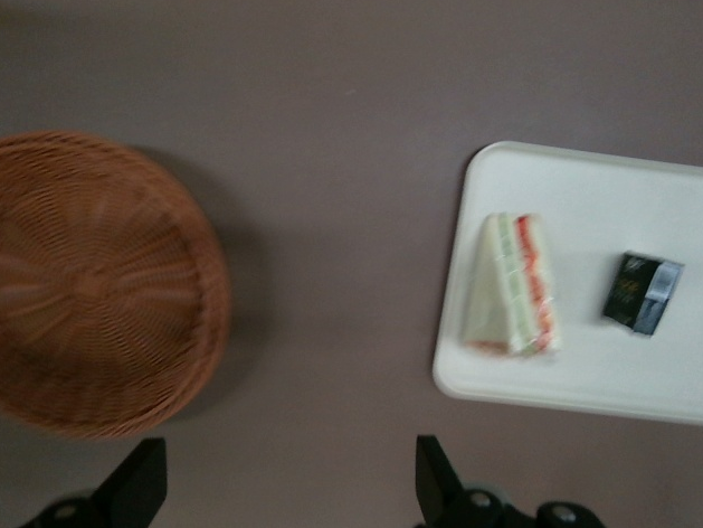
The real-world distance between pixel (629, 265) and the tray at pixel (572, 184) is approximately 9.9 cm.
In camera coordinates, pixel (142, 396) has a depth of 43.3 cm.
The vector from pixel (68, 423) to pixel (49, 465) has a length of 10.9 cm.
